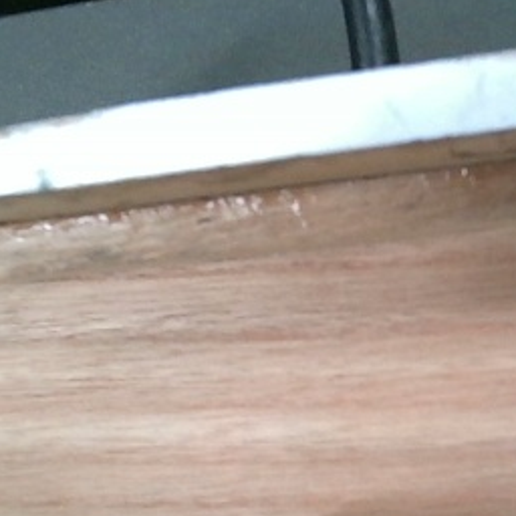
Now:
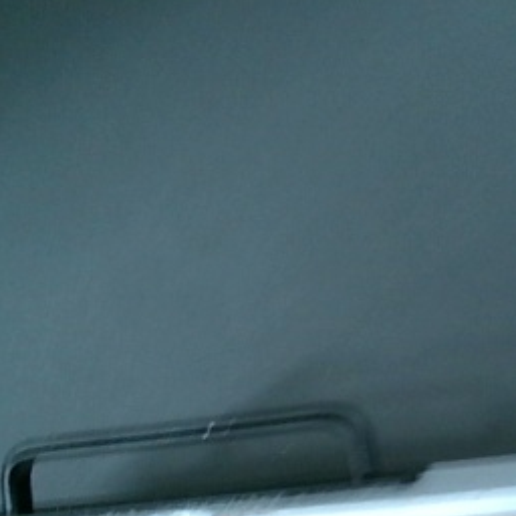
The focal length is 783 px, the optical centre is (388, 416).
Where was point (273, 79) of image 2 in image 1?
out of view
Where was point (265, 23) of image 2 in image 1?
out of view
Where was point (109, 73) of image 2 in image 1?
out of view
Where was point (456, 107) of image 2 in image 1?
out of view
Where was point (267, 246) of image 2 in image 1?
out of view
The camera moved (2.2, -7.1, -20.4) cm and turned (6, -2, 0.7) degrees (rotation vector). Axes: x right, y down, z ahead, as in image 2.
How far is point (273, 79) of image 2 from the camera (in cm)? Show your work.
Same point in image 1: out of view, so can't triangulate
Estimated depth ≈ 43.3 cm
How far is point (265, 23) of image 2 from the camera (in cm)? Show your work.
Same point in image 1: out of view, so can't triangulate
Estimated depth ≈ 42.8 cm
